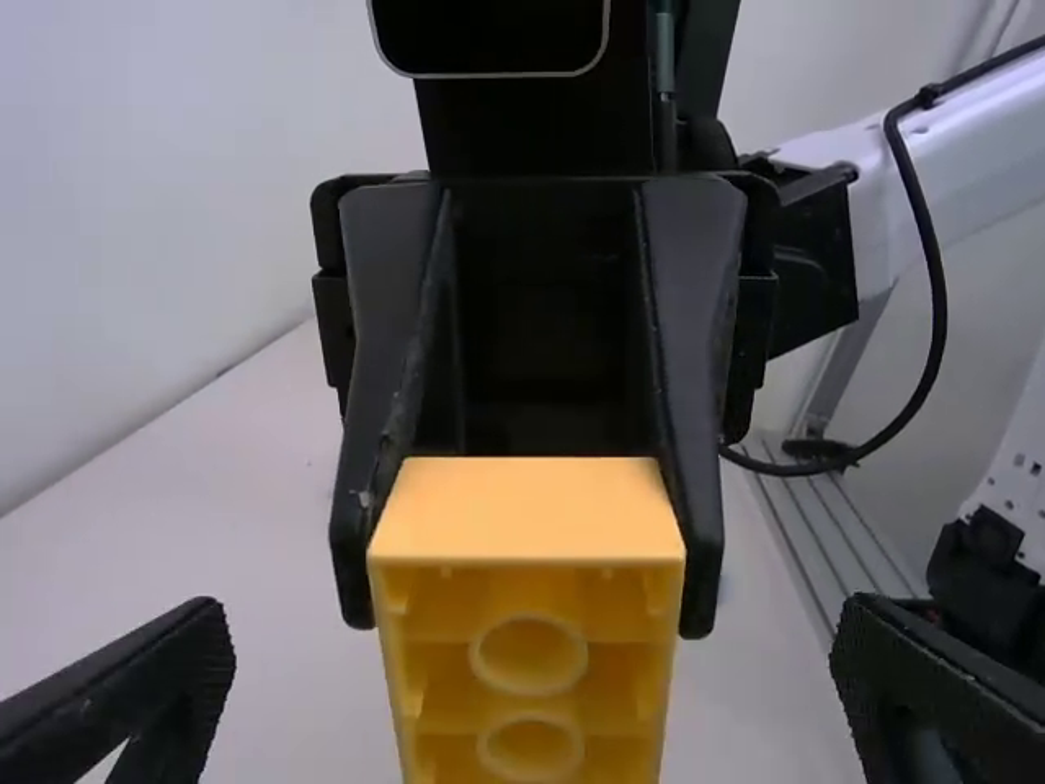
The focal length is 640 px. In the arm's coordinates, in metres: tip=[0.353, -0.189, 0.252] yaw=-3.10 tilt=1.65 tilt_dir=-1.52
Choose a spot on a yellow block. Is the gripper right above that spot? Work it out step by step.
Yellow block: at (526, 512)
Where the gripper would land: below the image
Gap right in the image ≈ -0.008 m
Gap up in the image ≈ -0.019 m, ignoring height (the point only appears above the landing spot because of the viewpoint)
Image right, in the arm's axes = (cos(yaw), sin(yaw)) = (cos(-3.10), sin(-3.10)) = (-0.999, -0.042)
Image up, in the arm's axes = (-sin(yaw), cos(yaw)) = (0.042, -0.999)
Move = gap right · image right + gap up · image up = -0.008 · (-0.999, -0.042) + (-0.019) · (0.042, -0.999) = (0.007, 0.019) m
New position = tip + move = (0.353, -0.189) + (0.007, 0.019) = (0.360, -0.170) m
Distance to move = √(0.007² + 0.019²) = 0.02025 m
Lined up (within 0.02 m)? 0.02025 ≥ 0.02, so no
